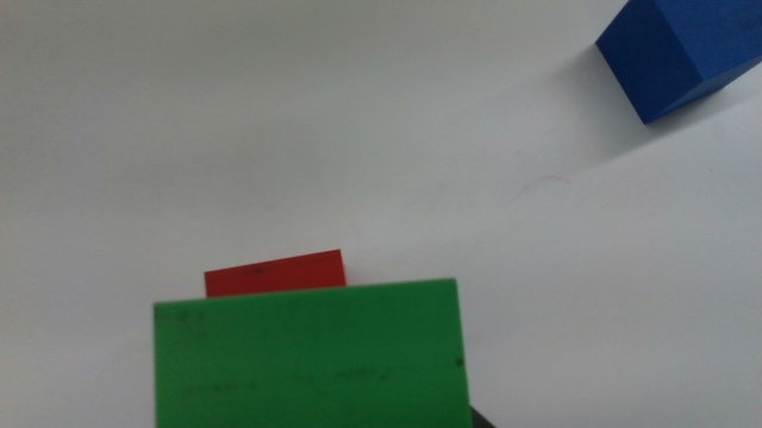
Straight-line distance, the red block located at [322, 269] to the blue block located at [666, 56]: 15.3 cm.
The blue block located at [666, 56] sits 20.8 cm from the camera.
